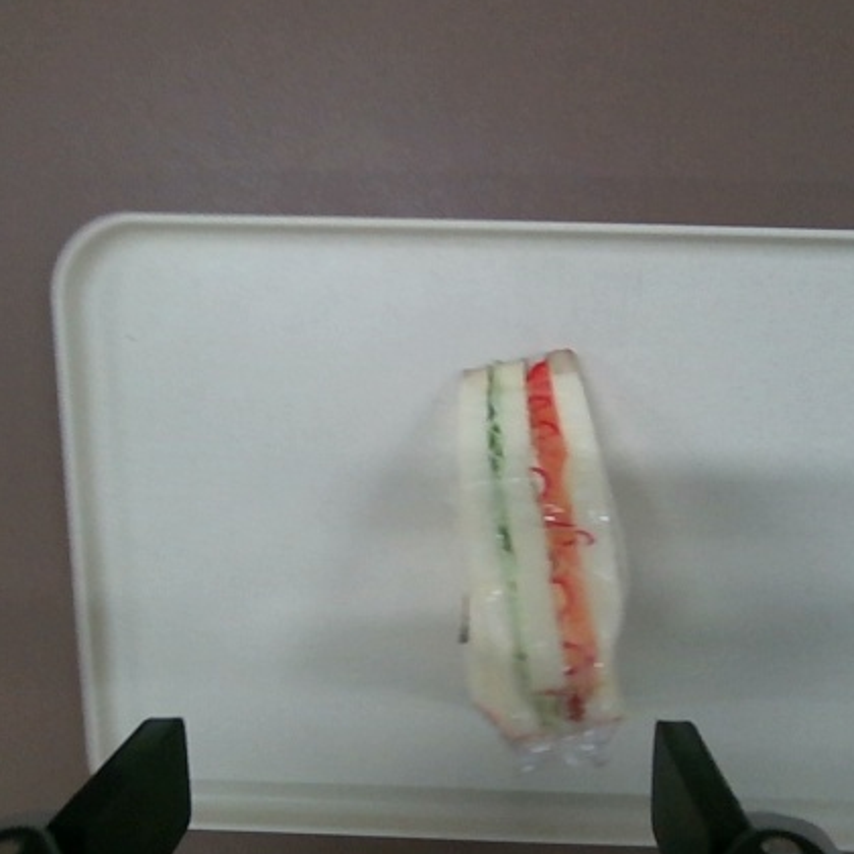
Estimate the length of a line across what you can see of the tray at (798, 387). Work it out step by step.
Real span ~ 27.0 cm
Opposite edges: (523, 839), (537, 225)
Span in pixels = sqrt((537 - 523)**2 + (839 - 225)**2) = 614 px
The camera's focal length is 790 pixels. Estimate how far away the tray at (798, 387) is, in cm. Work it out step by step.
Distance = focal length * real span / span in pixels = 790 * 27.0 / 614 = 34.7 cm
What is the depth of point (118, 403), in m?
0.329
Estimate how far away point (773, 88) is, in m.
0.299
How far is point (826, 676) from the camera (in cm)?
34.3
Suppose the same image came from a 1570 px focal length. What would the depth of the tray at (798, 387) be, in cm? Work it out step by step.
Distance = focal length * real span / span in pixels = 1570 * 27.0 / 614 = 69.0 cm
